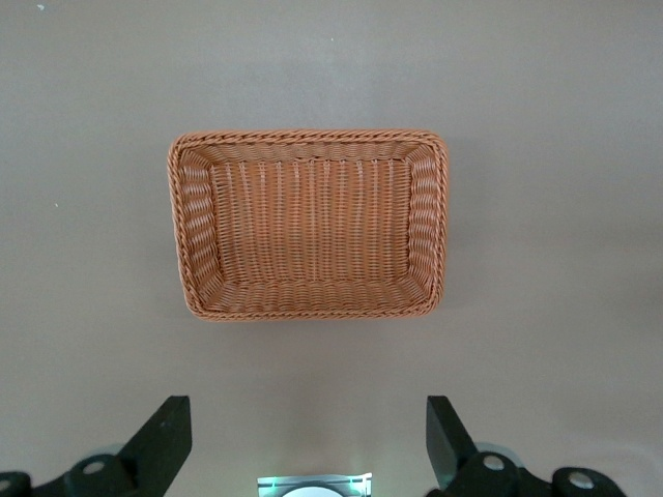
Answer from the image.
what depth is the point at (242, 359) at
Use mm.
616 mm
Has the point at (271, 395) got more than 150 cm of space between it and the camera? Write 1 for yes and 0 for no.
0
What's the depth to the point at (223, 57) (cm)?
51.0 cm
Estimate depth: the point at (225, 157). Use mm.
524 mm
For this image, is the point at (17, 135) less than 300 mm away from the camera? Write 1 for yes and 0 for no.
0
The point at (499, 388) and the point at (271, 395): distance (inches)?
14.4 in
